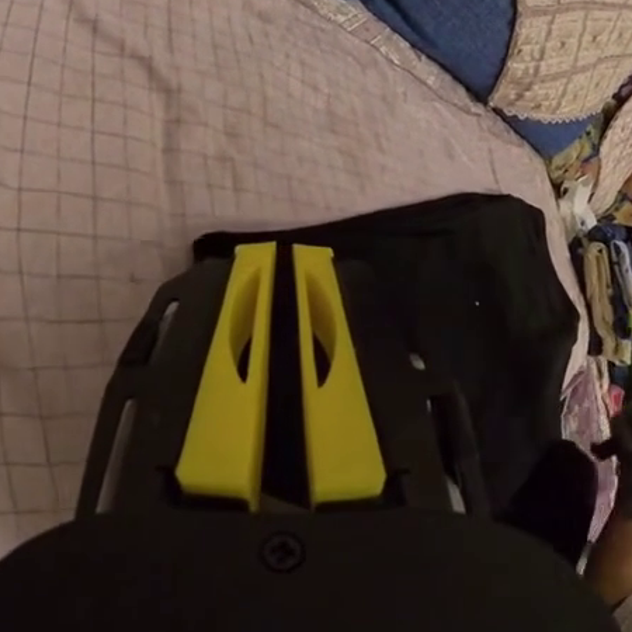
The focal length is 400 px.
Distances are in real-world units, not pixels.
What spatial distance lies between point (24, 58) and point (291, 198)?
0.213m

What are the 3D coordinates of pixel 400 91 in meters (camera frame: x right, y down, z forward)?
(0.127, -0.313, 0.497)

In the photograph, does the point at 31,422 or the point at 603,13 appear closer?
the point at 31,422

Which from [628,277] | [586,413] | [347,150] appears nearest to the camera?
[347,150]

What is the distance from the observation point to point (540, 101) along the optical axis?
801 mm

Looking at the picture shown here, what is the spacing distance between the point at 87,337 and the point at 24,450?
6.3 centimetres

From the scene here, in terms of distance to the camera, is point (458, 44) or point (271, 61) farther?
point (458, 44)

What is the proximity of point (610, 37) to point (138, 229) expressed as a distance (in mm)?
1220

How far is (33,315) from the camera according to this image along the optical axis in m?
0.154

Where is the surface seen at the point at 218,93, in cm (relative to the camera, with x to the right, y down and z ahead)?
(-7.3, -16.5, 25.8)

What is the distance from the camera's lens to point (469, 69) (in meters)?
0.684

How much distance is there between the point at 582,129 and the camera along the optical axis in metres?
1.091

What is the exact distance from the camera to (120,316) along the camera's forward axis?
18.9 cm

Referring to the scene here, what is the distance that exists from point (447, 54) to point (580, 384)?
1.280 m

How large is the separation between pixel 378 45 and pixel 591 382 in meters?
1.454

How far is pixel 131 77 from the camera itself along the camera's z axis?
0.208 metres

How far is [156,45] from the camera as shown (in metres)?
0.223

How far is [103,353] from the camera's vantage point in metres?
0.180

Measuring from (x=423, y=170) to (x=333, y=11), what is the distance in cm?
26.4

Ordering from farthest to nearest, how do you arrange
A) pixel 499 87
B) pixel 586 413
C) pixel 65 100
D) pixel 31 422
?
pixel 586 413
pixel 499 87
pixel 65 100
pixel 31 422

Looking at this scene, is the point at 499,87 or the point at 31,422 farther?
the point at 499,87

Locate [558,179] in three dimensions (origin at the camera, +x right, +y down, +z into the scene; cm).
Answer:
(98.5, -50.7, 135.6)

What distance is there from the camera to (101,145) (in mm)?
192
